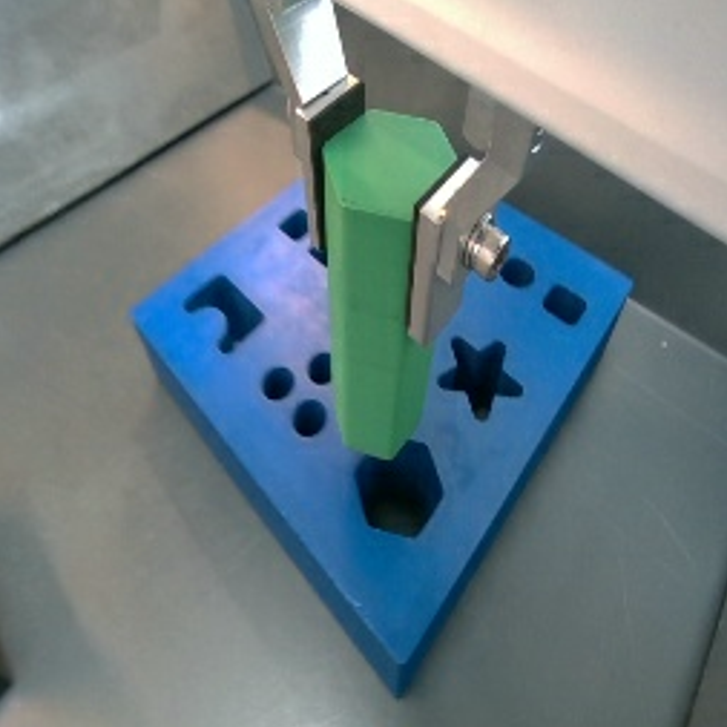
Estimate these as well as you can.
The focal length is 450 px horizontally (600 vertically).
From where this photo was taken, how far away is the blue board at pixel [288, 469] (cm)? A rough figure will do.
22 cm.
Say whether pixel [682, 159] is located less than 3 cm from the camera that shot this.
No.
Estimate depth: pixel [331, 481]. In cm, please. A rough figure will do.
22 cm.
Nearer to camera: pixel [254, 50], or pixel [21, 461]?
Pixel [21, 461].
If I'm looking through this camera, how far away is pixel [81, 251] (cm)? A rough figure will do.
38 cm.
